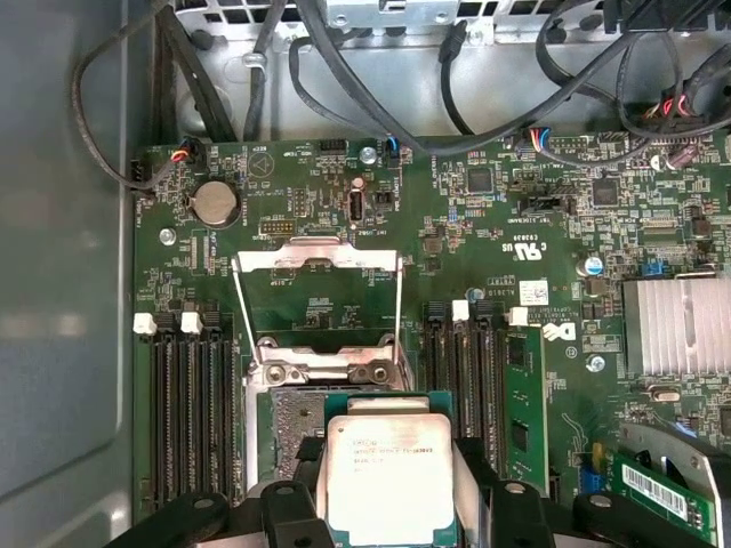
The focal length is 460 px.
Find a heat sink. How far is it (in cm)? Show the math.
Pixel: (680, 325)
Edges: (677, 280), (679, 374)
Size in the image = sqrt((679 - 677)^2 + (374 - 280)^2) = 94 px
Physical size ≈ 4.0 cm
Depth = focal length * physical size / size in the image = 460 * 4.0 / 94 = 19.6 cm
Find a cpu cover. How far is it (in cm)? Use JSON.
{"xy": [316, 255], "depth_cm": 20.9}
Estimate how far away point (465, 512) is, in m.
0.131
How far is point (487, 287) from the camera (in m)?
0.207
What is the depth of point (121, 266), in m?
0.204
